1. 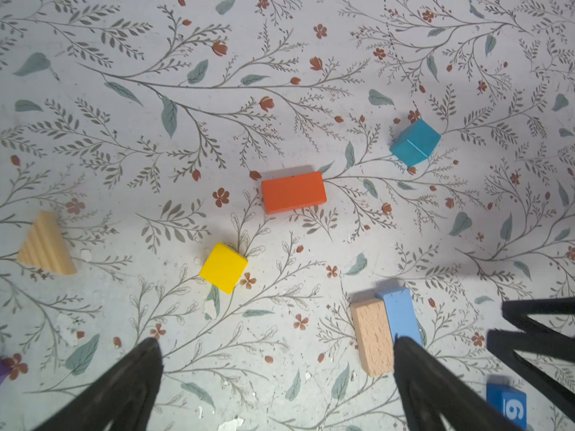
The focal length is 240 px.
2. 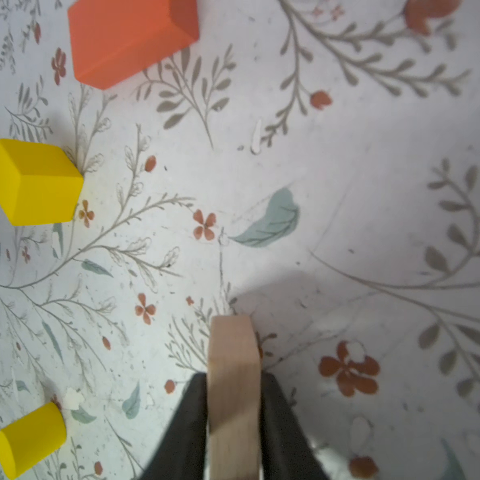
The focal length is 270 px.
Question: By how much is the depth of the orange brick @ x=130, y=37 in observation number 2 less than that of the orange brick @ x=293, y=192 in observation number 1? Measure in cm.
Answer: 13.5 centimeters

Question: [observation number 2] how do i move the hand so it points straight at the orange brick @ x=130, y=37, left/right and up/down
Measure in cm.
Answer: left: 3.7 centimeters, up: 10.4 centimeters

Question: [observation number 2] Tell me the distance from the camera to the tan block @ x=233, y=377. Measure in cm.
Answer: about 7.3 centimeters

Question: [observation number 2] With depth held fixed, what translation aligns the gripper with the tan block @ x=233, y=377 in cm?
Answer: right: 0.1 centimeters, up: 2.2 centimeters

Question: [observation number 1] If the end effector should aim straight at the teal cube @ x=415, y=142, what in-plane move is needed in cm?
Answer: right: 13.9 centimeters, up: 3.8 centimeters

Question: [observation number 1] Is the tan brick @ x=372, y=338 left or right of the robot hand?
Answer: right

